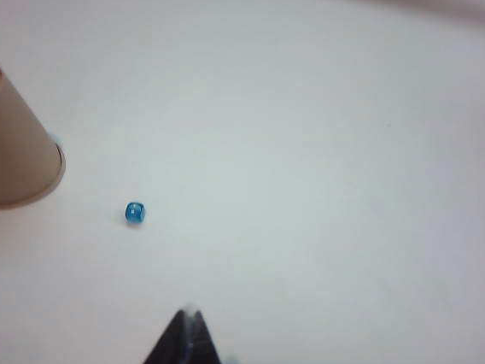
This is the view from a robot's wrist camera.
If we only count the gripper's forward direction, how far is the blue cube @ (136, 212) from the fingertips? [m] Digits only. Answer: 0.159
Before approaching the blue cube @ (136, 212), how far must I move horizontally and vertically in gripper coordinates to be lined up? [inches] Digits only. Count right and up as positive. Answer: -2.3, -3.9
